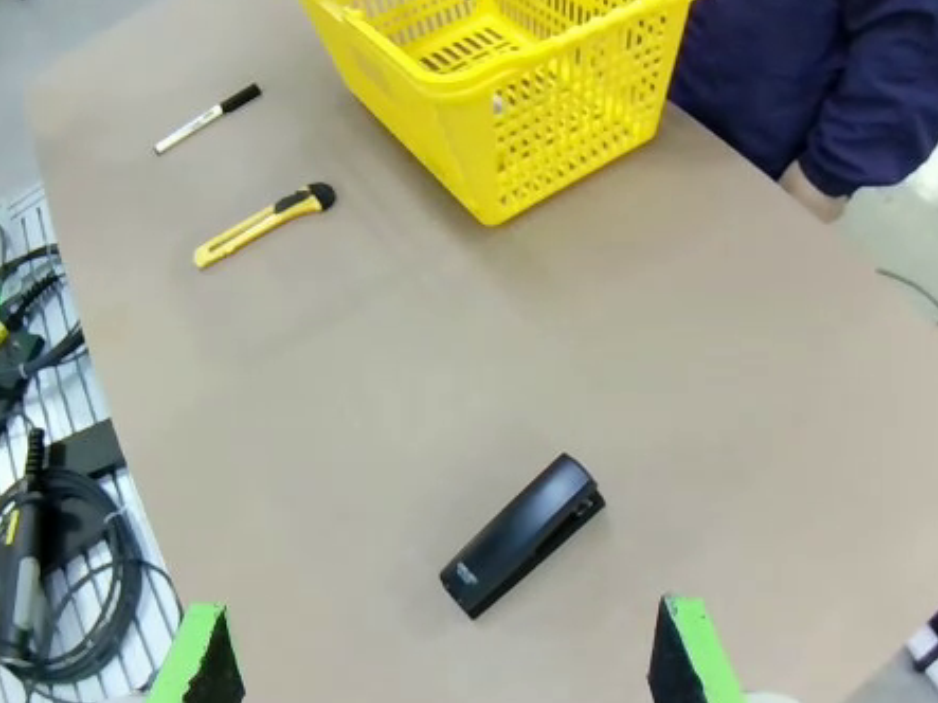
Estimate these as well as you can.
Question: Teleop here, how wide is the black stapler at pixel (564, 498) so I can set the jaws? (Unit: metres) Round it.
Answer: 0.04 m

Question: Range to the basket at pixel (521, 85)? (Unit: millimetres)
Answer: 510 mm

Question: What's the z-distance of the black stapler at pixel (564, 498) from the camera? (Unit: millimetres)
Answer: 459 mm

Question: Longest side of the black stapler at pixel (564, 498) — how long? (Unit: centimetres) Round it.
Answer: 11 cm

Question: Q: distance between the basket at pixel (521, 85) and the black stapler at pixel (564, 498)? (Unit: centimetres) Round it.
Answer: 28 cm

